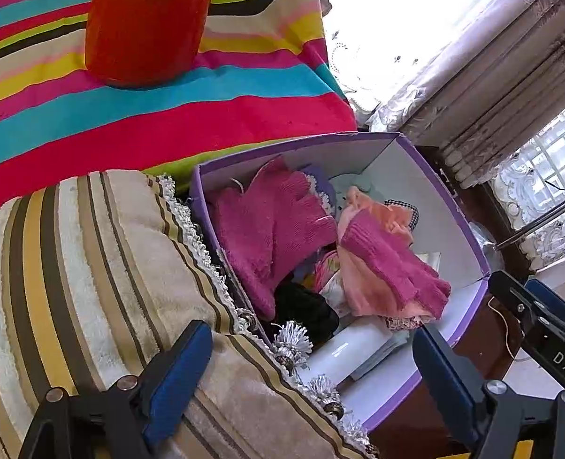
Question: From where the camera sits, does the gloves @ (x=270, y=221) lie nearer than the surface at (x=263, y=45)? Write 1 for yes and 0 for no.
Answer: 1

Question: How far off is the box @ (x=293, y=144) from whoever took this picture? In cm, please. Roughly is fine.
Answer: Depth: 28 centimeters.

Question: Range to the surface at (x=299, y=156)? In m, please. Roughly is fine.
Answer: About 0.30 meters from the camera.

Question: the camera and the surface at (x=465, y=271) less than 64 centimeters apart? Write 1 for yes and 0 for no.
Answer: 1

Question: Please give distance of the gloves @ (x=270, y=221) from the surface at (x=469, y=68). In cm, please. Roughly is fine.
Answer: Roughly 110 centimeters in a straight line.

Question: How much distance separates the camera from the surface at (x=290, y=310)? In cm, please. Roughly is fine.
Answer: The surface at (x=290, y=310) sits about 26 centimeters away.

